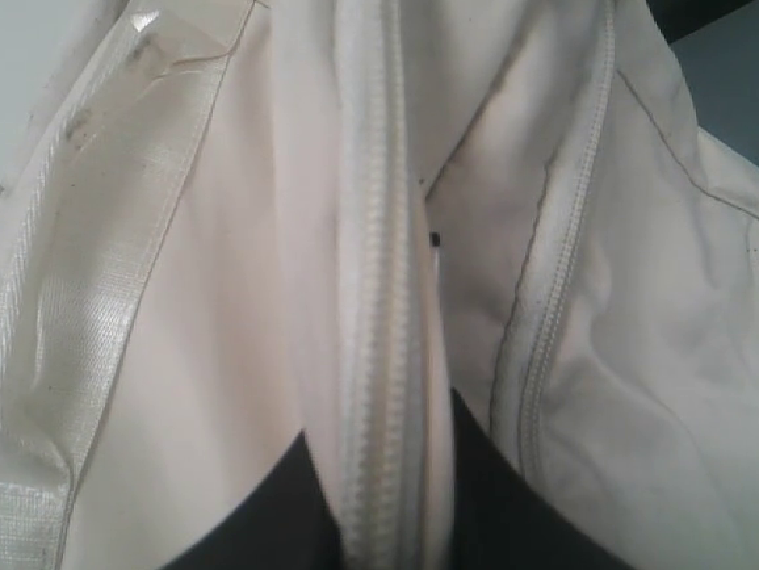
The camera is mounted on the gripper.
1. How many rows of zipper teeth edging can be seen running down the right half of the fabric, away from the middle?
There is one there.
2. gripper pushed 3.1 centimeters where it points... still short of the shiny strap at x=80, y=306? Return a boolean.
True
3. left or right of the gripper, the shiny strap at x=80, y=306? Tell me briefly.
Left, no doubt.
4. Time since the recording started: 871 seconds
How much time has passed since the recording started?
871 seconds
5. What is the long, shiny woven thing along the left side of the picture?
It looks like a pale, smooth strap or webbing band stitched to the fabric.
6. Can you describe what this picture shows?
It is a close-up of pale, off-white fabric, perhaps a bag or garment, with zippers, seams and a shiny band, and dark shapes at the bottom edge.
